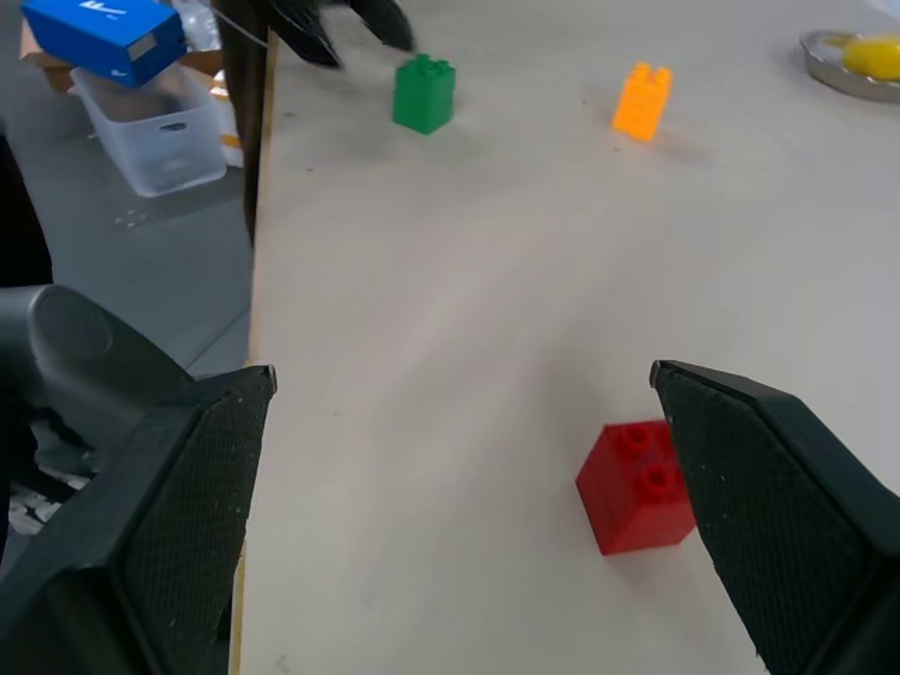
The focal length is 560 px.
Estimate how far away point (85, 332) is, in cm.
40.1
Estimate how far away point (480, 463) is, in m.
0.215
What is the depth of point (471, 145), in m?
0.380
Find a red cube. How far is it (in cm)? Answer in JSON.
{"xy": [641, 484], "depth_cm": 17.1}
